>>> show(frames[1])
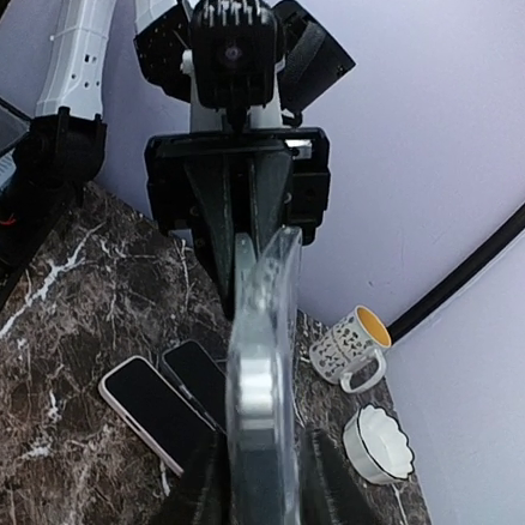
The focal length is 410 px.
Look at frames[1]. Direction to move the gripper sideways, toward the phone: left.
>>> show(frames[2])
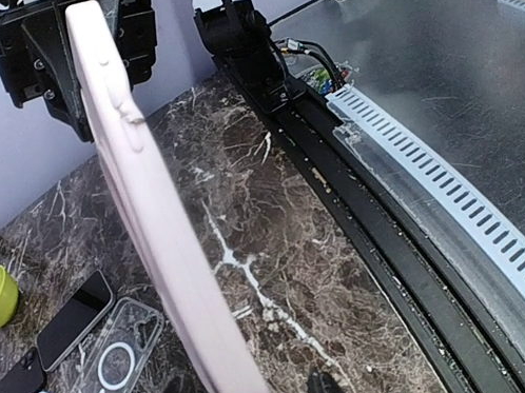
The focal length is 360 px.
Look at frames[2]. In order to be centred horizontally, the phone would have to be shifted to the right.
